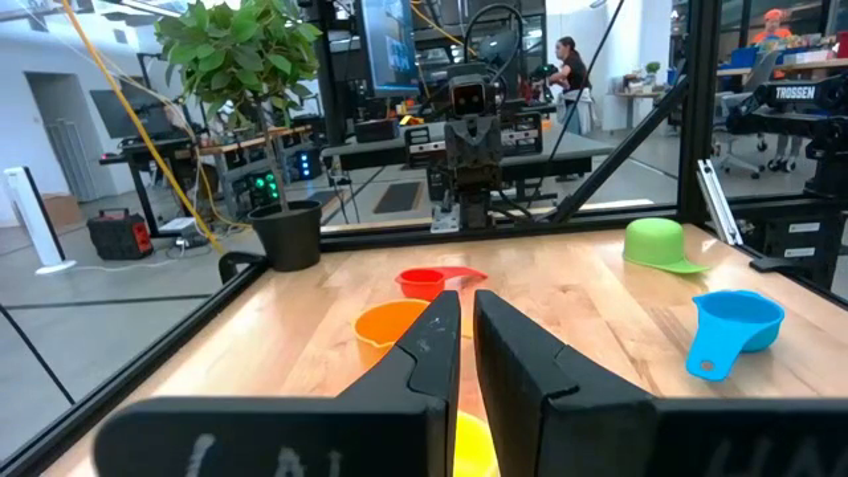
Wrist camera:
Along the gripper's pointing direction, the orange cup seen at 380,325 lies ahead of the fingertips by 0.271 m.
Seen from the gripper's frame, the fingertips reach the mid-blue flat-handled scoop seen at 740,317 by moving 0.283 m to the right, 0.147 m down and 0.257 m forward.
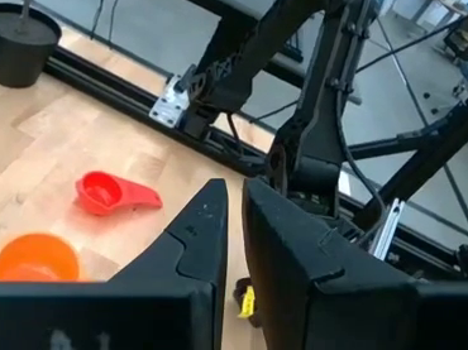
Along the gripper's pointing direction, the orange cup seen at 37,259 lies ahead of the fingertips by 0.259 m.
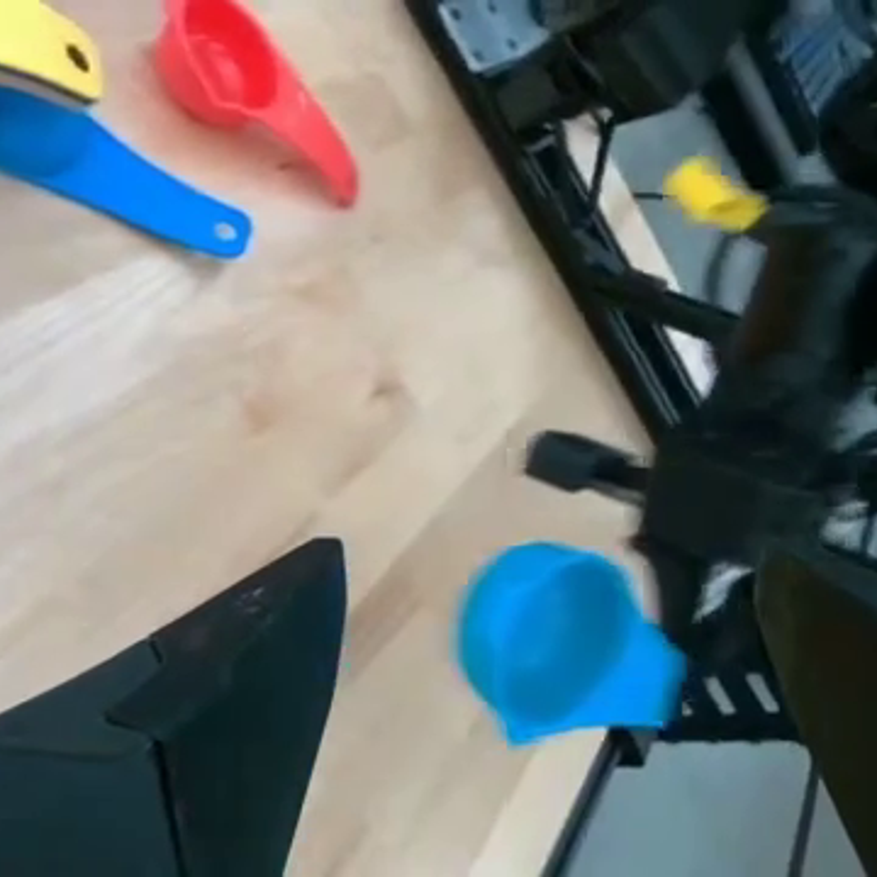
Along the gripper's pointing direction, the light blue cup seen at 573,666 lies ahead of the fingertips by 0.138 m.
